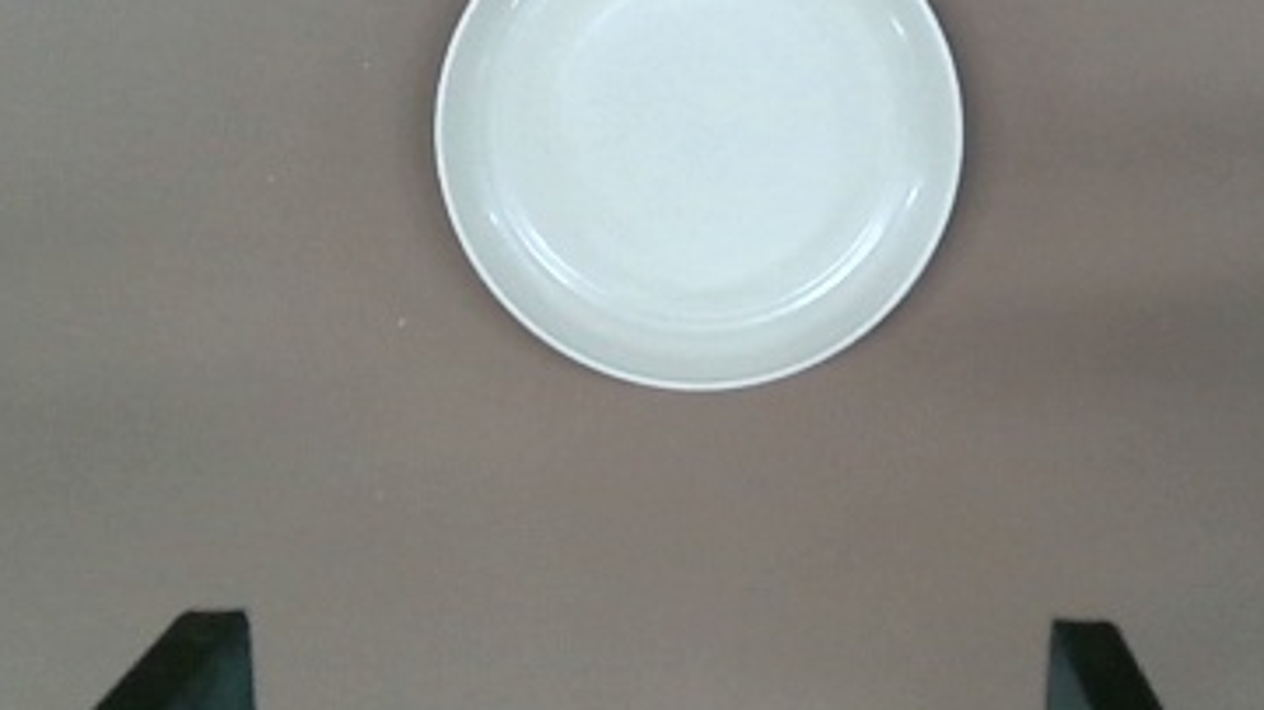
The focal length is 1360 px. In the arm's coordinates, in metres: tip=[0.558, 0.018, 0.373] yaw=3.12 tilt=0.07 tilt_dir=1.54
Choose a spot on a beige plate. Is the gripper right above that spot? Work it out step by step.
Beige plate: pixel (702, 124)
Spot straight below the gripper: (714, 136)
Offset right in the picture ~ -0.004 m
Offset up in the picture ~ 0.005 m
Picture right, in the arm's axes = (cos(yaw), sin(yaw)) = (cos(3.12), sin(3.12)) = (-1.000, 0.022)
Picture up, in the arm's axes = (-sin(yaw), cos(yaw)) = (-0.022, -1.000)
Move = offset right * picture right + offset up * picture up = -0.004 * (-1.000, 0.022) + 0.005 * (-0.022, -1.000) = (0.004, -0.005) m
Goal = tip + move = (0.558, 0.018) + (0.004, -0.005) = (0.562, 0.013) m
Length of the move = sqrt(0.004**2 + (-0.005)**2) = 0.006 m
Lined up (within 0.02 m)? 0.006 < 0.02, so yes
